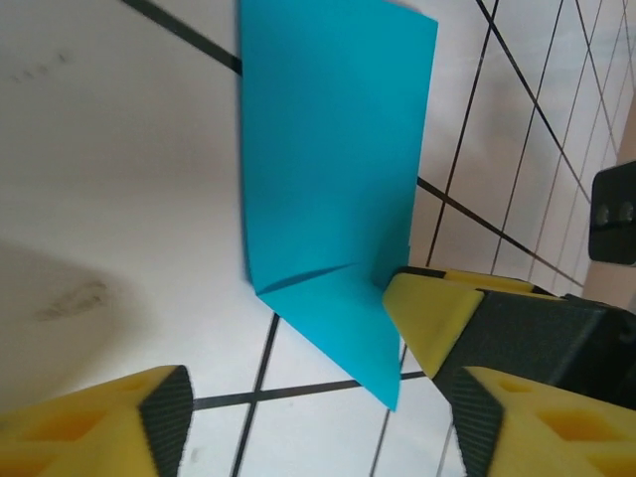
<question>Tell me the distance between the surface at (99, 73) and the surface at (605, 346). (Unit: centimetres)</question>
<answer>about 16.0 cm</answer>
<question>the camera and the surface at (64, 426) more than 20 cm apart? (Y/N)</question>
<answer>N</answer>
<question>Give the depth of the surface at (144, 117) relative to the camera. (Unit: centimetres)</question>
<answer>about 9.5 cm</answer>
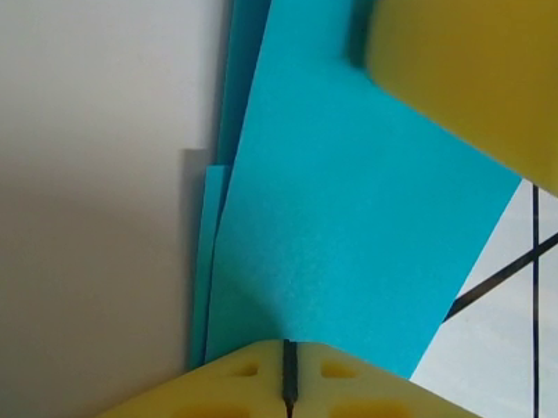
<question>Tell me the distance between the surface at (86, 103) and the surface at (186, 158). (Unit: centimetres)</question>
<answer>about 1.7 cm</answer>
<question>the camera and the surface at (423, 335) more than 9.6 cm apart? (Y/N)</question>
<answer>Y</answer>
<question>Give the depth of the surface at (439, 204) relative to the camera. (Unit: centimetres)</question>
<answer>about 11.6 cm</answer>
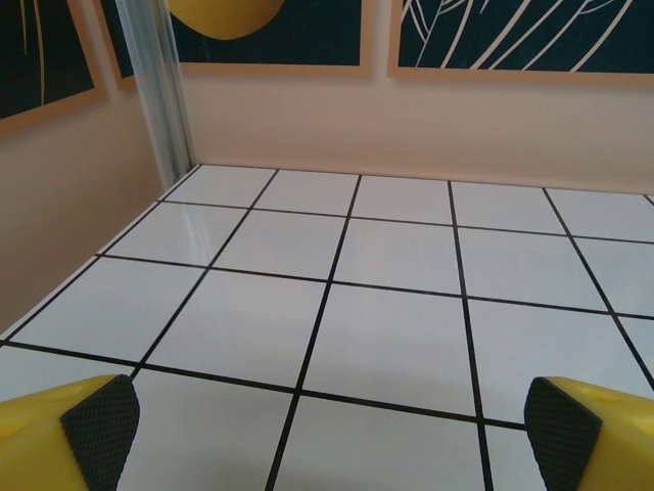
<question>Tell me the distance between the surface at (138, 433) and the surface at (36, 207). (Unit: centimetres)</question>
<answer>about 22.5 cm</answer>
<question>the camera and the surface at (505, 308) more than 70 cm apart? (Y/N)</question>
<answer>N</answer>
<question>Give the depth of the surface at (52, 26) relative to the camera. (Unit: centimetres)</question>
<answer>about 34.1 cm</answer>
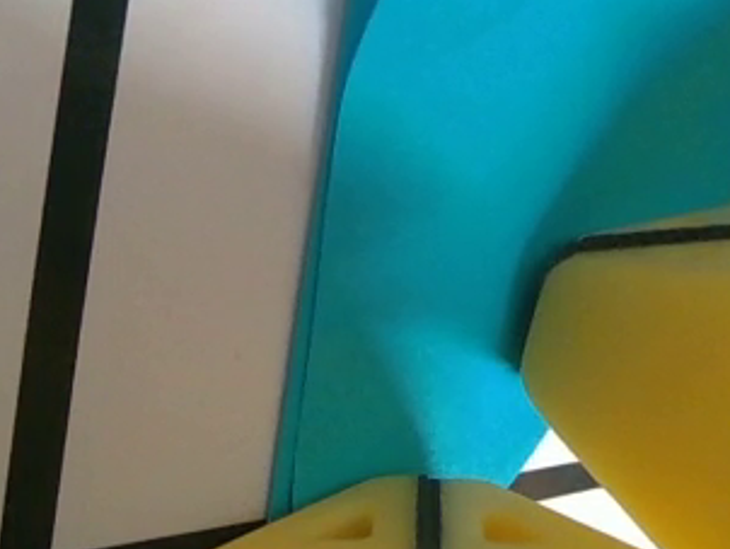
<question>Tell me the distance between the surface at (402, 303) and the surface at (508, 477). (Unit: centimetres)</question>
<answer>about 2.7 cm</answer>
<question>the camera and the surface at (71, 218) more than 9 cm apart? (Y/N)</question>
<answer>N</answer>
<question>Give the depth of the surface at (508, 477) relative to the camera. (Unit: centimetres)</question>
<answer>about 10.3 cm</answer>
